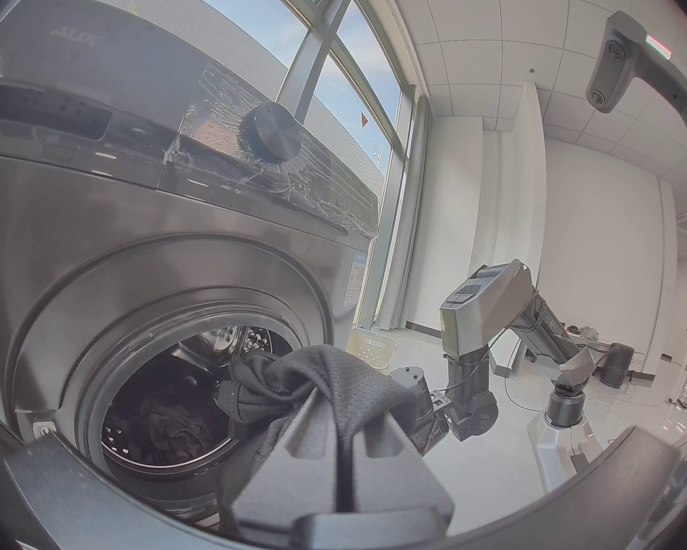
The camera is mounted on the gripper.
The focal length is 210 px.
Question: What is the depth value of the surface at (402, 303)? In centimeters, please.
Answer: Its depth is about 228.5 cm.

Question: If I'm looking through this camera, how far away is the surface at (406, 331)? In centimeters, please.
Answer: I'd estimate 228.3 cm.

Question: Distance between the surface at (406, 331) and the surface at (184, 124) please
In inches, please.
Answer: Straight line: 96.1 in.

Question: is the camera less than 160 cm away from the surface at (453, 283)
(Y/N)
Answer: N

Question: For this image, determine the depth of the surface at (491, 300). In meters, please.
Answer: 0.242 m, roughly.

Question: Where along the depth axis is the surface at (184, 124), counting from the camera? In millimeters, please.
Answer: Roughly 102 mm.

